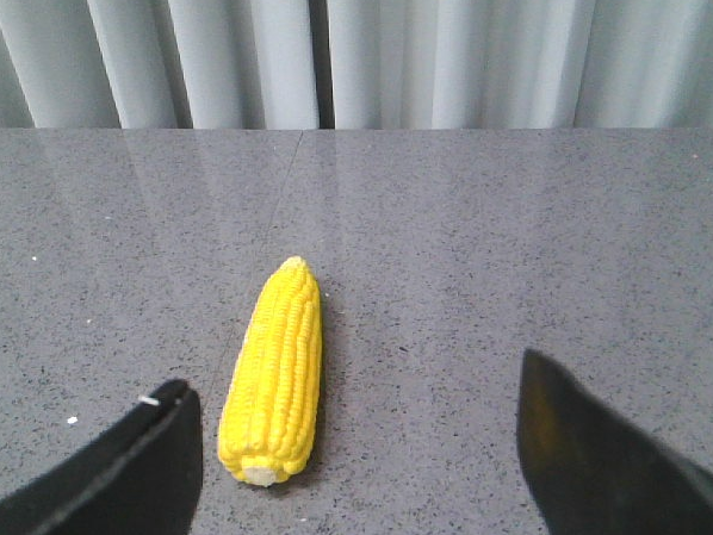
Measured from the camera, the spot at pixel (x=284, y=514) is thirty-one centimetres away.
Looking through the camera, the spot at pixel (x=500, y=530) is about thirty centimetres away.
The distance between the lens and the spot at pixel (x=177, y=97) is seventy-one centimetres.
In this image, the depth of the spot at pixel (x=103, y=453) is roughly nine centimetres.
